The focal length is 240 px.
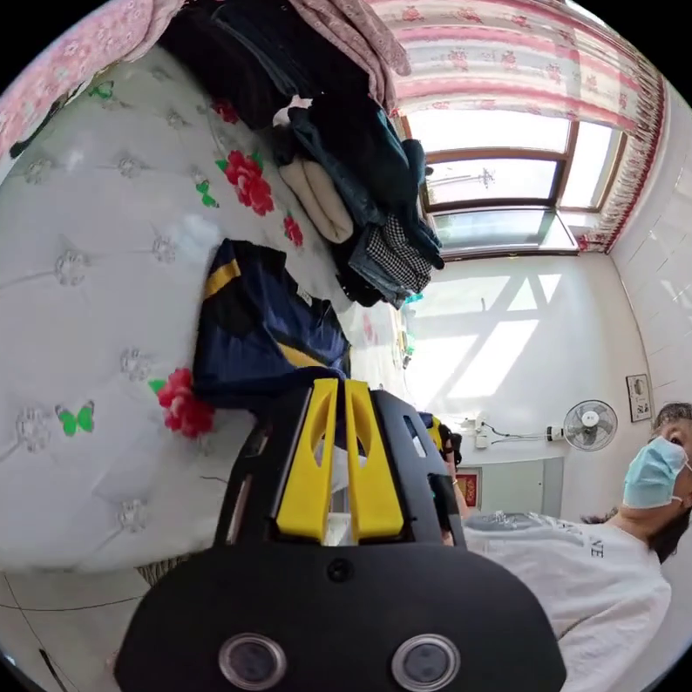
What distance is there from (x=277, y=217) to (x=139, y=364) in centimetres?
43.5

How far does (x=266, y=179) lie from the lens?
0.476 m

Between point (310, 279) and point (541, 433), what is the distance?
2318 millimetres

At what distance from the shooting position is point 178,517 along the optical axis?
0.618ft

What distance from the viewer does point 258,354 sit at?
339mm

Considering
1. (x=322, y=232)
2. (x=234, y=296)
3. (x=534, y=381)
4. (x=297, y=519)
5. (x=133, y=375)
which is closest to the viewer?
(x=297, y=519)

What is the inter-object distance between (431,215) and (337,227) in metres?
2.182

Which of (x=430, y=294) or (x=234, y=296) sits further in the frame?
(x=430, y=294)

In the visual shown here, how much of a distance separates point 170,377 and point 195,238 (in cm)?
19.5

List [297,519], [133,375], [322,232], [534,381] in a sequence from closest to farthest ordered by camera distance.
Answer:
[297,519], [133,375], [322,232], [534,381]

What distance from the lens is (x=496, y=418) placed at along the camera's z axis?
191.3 cm

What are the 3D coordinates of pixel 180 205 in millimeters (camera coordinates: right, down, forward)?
(-224, -202, 266)

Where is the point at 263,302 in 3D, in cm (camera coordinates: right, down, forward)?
(-12.7, -6.9, 36.9)

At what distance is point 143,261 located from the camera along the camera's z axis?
0.215 m

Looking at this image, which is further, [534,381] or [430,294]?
[430,294]

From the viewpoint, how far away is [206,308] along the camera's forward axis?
0.293 meters

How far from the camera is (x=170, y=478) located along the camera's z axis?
0.653 feet

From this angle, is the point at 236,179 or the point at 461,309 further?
the point at 461,309

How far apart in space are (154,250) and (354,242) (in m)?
0.614

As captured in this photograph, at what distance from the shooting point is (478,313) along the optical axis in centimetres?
224.4

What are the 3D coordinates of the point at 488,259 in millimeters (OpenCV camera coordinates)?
(1482, -951, 2272)

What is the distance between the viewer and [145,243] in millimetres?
218
